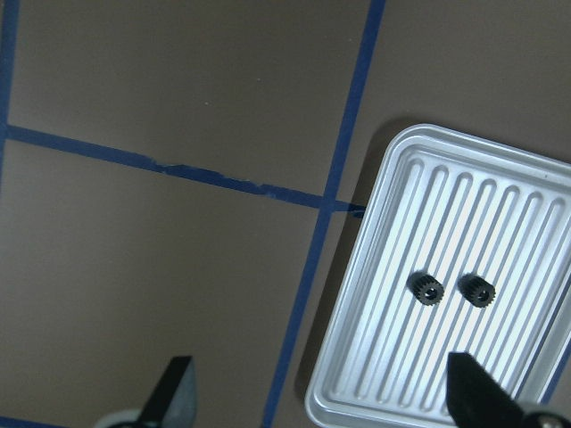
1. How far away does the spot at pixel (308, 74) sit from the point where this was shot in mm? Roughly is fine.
291 mm
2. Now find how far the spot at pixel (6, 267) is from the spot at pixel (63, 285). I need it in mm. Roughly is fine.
43 mm
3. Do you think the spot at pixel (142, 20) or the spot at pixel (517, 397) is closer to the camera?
The spot at pixel (142, 20)
